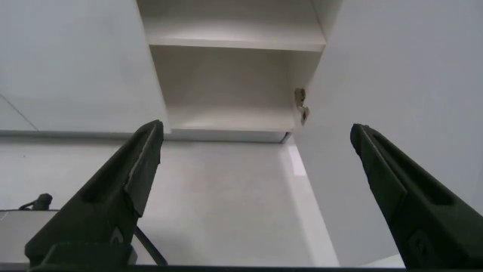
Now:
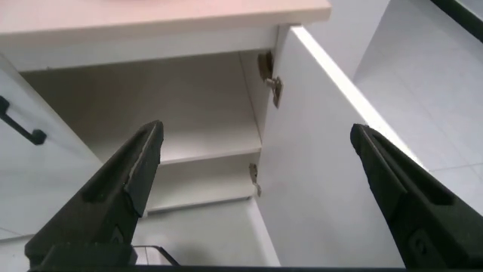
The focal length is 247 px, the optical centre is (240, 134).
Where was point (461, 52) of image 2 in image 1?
out of view
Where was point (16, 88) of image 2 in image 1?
out of view
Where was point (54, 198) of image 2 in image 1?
[75, 82]
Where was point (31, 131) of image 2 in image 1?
out of view
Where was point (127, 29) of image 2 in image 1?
out of view
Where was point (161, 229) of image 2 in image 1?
[181, 155]
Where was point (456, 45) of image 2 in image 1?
out of view
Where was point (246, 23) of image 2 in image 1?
out of view
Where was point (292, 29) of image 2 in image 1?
out of view
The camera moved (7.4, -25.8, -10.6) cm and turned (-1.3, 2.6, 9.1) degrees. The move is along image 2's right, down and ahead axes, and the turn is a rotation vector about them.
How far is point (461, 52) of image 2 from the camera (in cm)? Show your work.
In image 1: out of view, so can't triangulate
Estimated depth ≈ 151.5 cm
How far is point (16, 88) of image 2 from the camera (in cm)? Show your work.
In image 1: out of view, so can't triangulate
Estimated depth ≈ 35.5 cm
